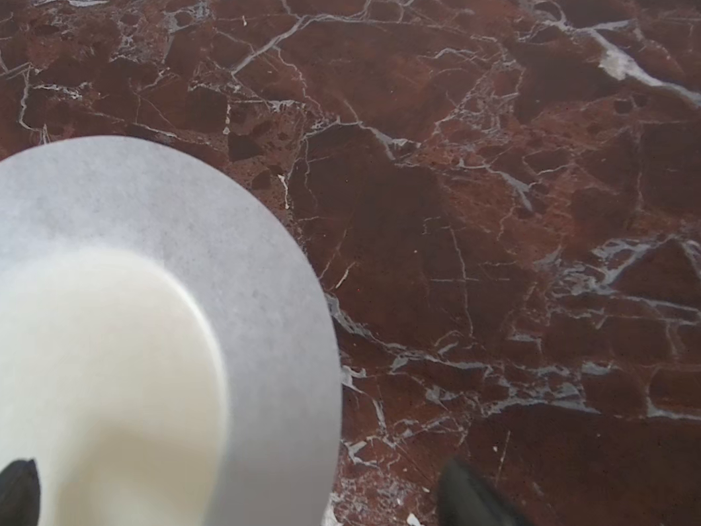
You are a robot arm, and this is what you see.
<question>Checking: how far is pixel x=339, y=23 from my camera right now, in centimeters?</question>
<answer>37.4</answer>
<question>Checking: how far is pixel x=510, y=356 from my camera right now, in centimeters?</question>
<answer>28.6</answer>
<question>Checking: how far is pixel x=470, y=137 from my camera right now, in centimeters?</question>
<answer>33.7</answer>
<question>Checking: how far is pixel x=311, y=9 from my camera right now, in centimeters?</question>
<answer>37.9</answer>
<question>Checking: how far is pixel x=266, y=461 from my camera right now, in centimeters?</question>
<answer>10.0</answer>
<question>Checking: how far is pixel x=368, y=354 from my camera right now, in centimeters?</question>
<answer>28.1</answer>
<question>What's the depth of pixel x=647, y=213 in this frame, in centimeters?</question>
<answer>32.2</answer>
